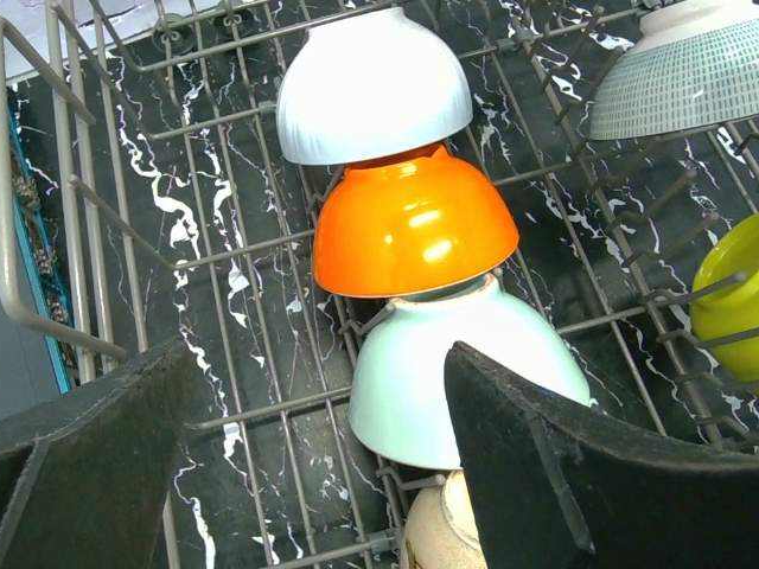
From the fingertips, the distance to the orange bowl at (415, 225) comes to 12.0 centimeters.
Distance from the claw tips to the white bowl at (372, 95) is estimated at 16.4 centimeters.
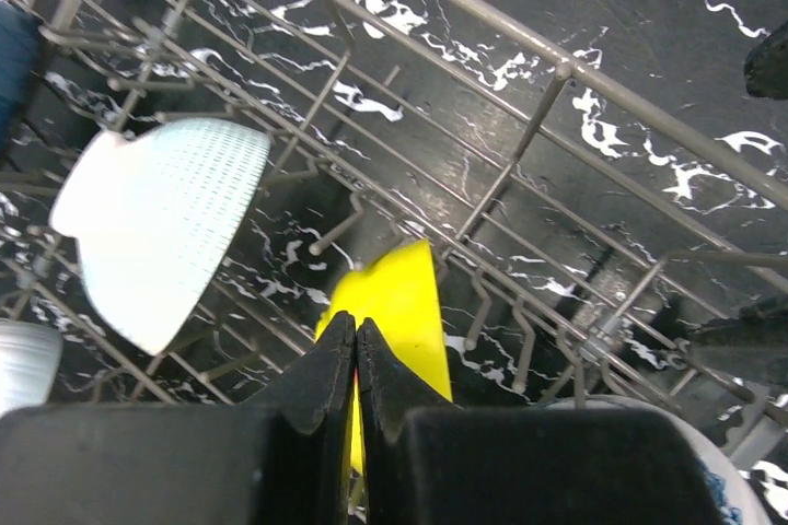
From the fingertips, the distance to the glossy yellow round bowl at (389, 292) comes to 3.0 centimeters.
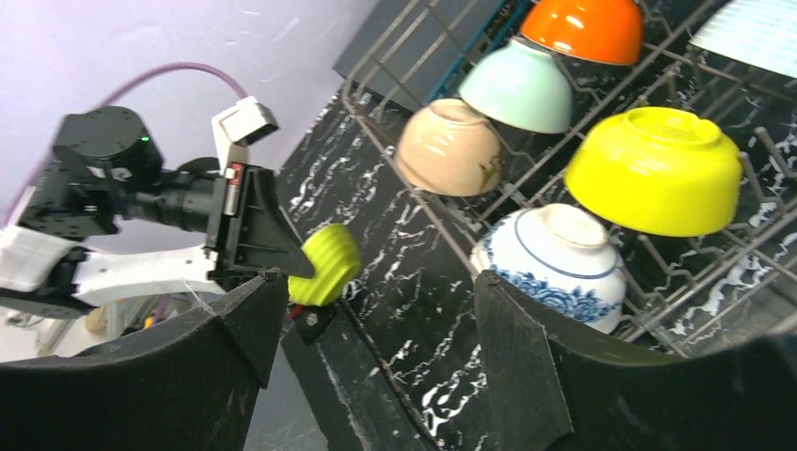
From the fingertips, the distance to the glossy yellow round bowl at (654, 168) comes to 20.5 centimeters.
